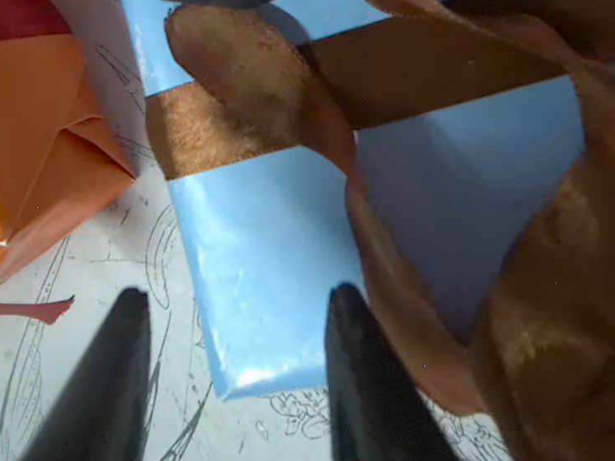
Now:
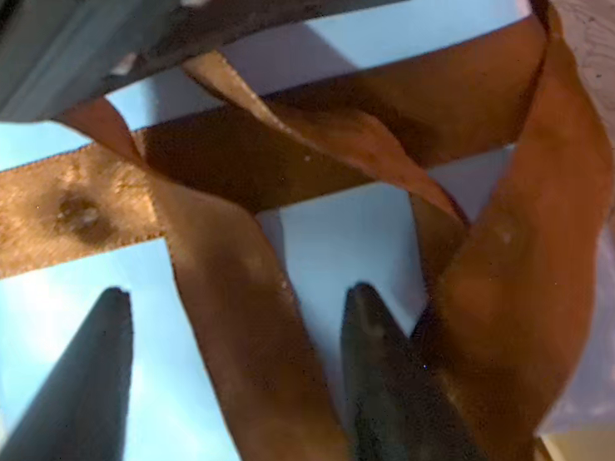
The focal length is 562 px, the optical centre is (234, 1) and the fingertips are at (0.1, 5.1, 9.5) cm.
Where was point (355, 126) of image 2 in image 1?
[521, 22]
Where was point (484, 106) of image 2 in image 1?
out of view
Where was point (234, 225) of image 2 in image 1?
[402, 119]
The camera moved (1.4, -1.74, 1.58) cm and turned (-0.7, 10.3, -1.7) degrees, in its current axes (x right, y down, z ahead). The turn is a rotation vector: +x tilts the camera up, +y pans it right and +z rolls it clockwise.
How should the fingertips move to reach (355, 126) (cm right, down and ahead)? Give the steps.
In image 1: (521, 22)
Lens distortion: small
With the camera's turn undone = (521, 22) rotated by (0.7, -10.3, 1.7) degrees = (403, 20)
Parallax in y = 20 − 126 = -106 px
Pixels from centre = 20 − 1 = 19 px
Depth = (focal length × move down − pixels from centre × move ahead) / parallax = (562 × (-1.74) − 19 × 1.58) / (-106) = (-977.88 − 30.02) / (-106) = -1007.9 / (-106) = 9.5 cm
Right of the camera = (x − centre x) × depth / focal length = (355 − 234) × 9.5 / 562 = 2.0 cm
Down from the camera = (y − centre y) × depth / focal length = (126 − 1) × 9.5 / 562 = 2.1 cm
Offset = (right, down, depth) − fingertips = (2.0, 2.1, 9.5) − (0.1, 5.1, 9.5) = (1.9, -3.0, 0.0) cm
Between the fingers? no
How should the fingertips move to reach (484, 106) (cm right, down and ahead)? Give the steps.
In image 1: out of view, so can't triangulate
Estimated depth ≈ 10.7 cm
Right of the camera = (x − centre x) × depth / focal length = (484 − 234) × 10.7 / 562 = 4.8 cm
Down from the camera = (y − centre y) × depth / focal length = (106 − 1) × 10.7 / 562 = 2.0 cm
Offset = (right, down, depth) − fingertips = (4.8, 2.0, 10.7) − (0.1, 5.1, 9.5) = (4.7, -3.1, 1.2) cm
Between the fingers? no
